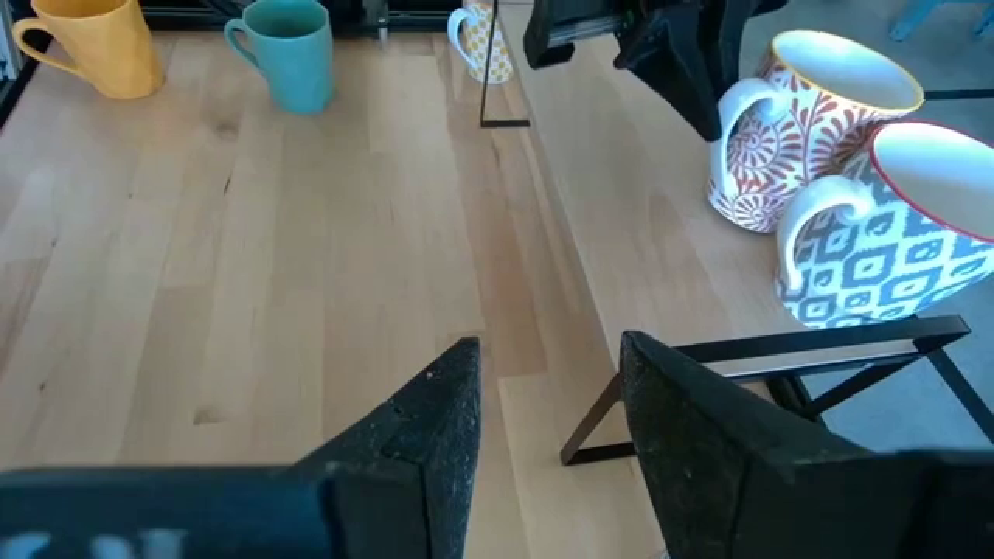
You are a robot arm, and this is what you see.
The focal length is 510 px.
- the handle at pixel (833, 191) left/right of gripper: right
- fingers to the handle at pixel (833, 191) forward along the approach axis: 15 cm
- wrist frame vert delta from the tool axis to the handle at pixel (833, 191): up: 1 cm
